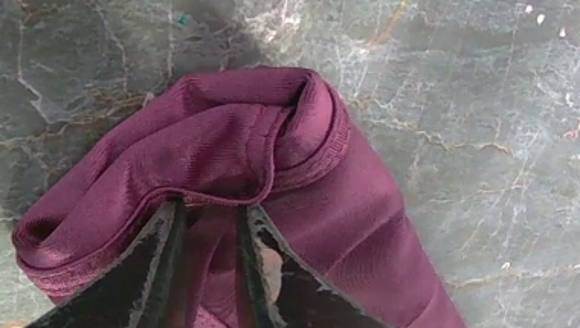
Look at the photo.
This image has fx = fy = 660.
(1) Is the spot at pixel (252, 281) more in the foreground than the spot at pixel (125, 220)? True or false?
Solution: True
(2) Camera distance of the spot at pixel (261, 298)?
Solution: 9.1 cm
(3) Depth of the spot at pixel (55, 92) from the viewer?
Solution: 12.7 cm
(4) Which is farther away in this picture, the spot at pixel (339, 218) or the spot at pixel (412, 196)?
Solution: The spot at pixel (412, 196)
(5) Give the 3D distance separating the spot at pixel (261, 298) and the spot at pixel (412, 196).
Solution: 12.5 cm
